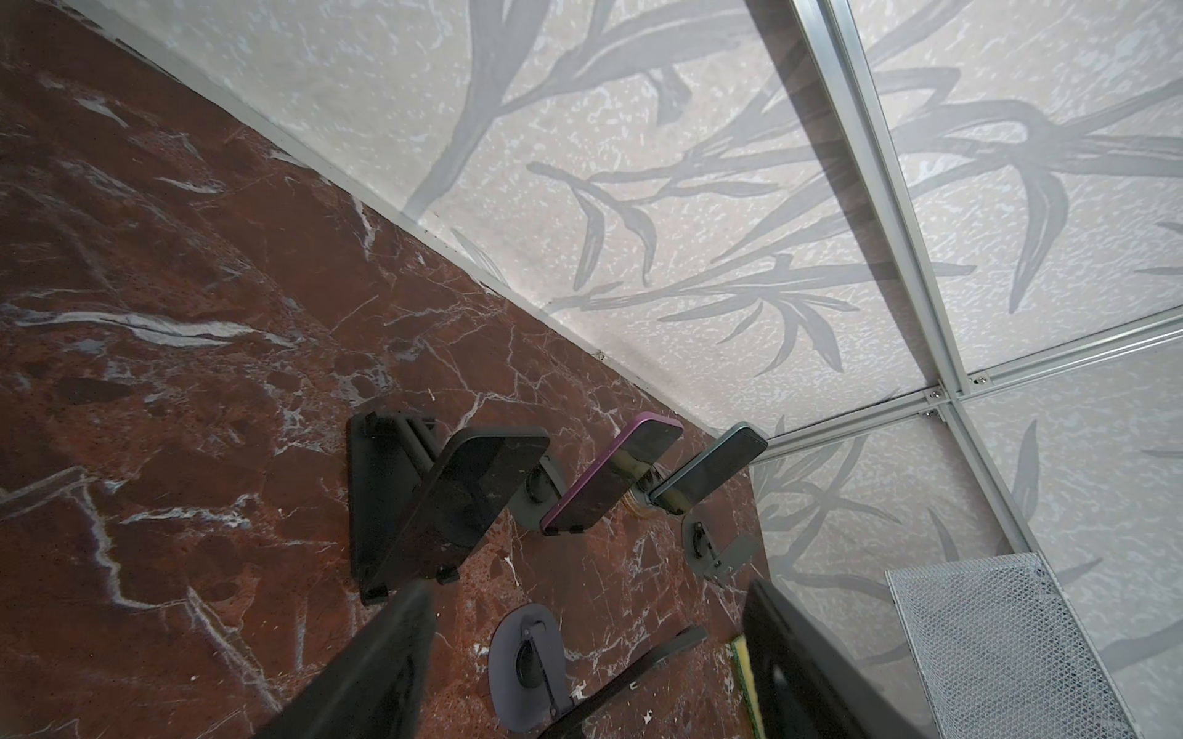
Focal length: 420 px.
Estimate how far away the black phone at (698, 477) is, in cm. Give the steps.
True size ≈ 14.5 cm
Edges: (661, 507), (757, 432)
Size in pixels = √((757 − 661)² + (507 − 432)²) = 122 px
Distance = focal length × true size ÷ size in pixels = 420 × 14.5 ÷ 122 = 49.9 cm
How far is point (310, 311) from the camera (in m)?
0.332
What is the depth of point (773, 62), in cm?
35.6
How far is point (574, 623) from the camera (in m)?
0.412
